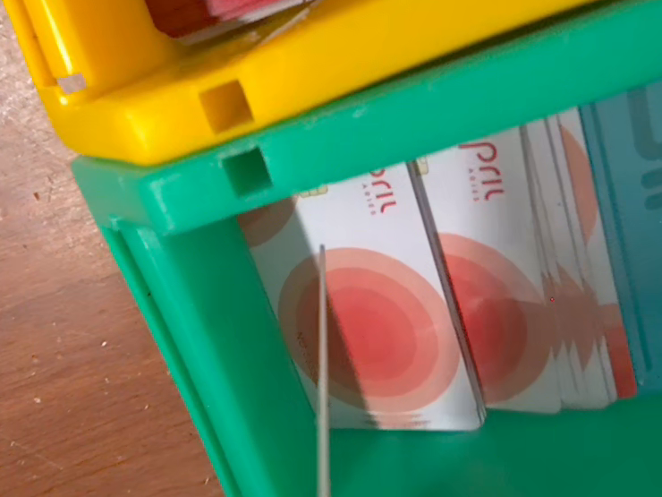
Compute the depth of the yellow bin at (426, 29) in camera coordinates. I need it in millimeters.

86 millimeters

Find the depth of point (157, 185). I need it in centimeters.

9.6 centimeters

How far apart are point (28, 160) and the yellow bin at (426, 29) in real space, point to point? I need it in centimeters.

15.1 centimeters

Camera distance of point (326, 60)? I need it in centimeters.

8.8 centimeters

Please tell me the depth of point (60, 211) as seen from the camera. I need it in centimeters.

19.6 centimeters

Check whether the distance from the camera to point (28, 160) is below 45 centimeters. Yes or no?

yes

